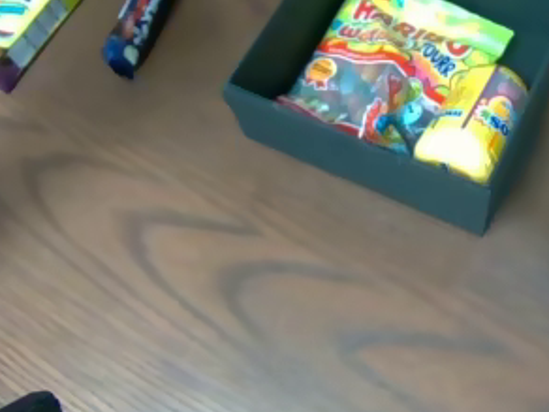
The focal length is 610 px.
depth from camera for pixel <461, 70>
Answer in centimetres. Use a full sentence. The range from the camera to pixel <461, 70> is 45.6 centimetres.
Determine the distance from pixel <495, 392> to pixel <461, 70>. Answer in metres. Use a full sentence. The distance of pixel <495, 392> from pixel <461, 70> is about 0.238 metres.
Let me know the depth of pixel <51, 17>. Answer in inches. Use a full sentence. The distance from the camera to pixel <51, 17> is 23.0 inches.
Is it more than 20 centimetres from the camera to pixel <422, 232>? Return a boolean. true
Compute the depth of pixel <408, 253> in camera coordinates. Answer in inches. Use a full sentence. In this image, the depth of pixel <408, 253> is roughly 16.9 inches.
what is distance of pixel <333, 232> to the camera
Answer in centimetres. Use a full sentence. Pixel <333, 232> is at a depth of 45.1 centimetres.
